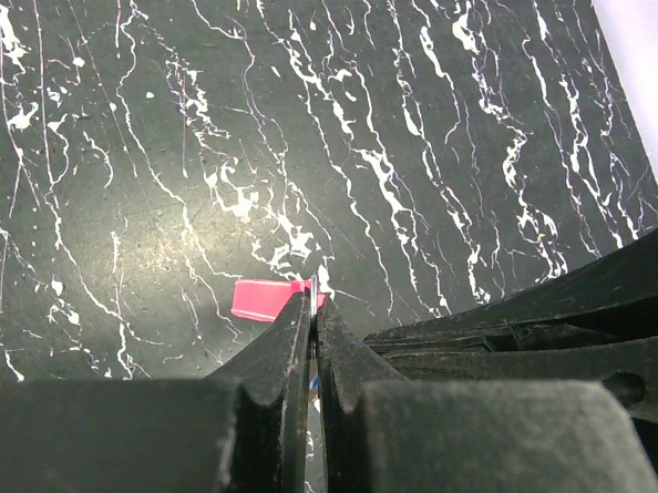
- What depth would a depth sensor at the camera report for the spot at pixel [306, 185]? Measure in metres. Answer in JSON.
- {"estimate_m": 0.352}
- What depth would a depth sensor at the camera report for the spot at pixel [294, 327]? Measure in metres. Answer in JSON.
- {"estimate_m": 0.109}
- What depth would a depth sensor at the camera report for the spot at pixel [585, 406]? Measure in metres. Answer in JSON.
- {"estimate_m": 0.033}
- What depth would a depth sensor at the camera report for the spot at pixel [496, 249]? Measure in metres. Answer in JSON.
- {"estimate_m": 0.432}
